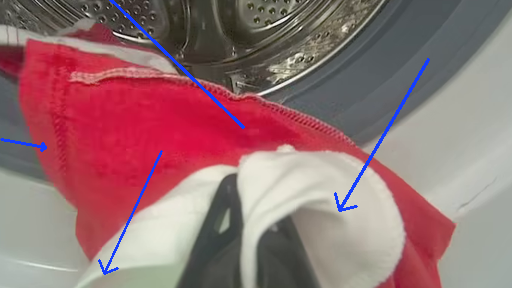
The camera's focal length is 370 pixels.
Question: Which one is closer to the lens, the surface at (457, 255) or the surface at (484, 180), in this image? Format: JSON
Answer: {"answer": "surface at (484, 180)"}

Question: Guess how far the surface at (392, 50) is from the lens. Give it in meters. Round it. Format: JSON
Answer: {"answer_m": 0.17}

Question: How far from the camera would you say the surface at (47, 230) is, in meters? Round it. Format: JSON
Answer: {"answer_m": 0.21}

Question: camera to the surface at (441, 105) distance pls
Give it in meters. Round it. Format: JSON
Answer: {"answer_m": 0.19}

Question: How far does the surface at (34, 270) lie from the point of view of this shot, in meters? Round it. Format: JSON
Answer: {"answer_m": 0.22}

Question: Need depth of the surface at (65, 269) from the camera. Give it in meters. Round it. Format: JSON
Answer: {"answer_m": 0.23}

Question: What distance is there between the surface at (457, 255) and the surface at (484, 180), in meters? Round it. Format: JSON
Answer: {"answer_m": 0.08}

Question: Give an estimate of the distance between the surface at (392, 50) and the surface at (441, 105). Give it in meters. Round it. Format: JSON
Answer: {"answer_m": 0.04}

